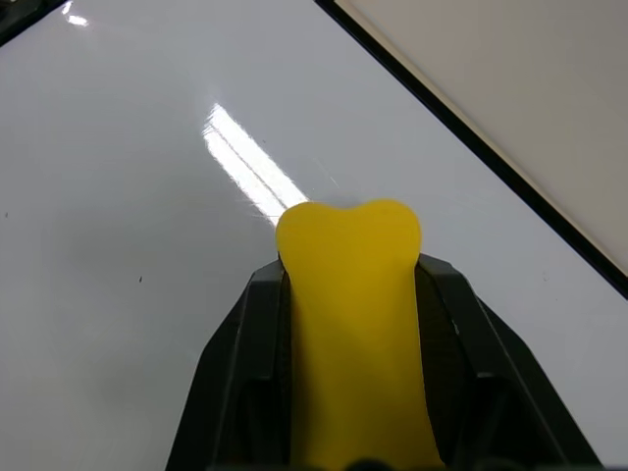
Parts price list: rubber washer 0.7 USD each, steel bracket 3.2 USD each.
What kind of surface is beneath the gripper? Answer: A glossy white or pale grey surface
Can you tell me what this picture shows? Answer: A close view past black gripper fingers with a smooth, rounded yellow piece between them, above a shiny pale surface with a bright light reflection and a dark edge line.
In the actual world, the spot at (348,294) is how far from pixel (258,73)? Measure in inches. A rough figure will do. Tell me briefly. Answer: 4 inches or so.
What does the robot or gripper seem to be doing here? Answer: The gripper seems to be positioned over a glossy surface, with a smooth yellow piece between its black fingers.
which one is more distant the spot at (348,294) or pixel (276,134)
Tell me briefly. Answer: The farther one is pixel (276,134).
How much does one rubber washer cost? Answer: 0.7 USD
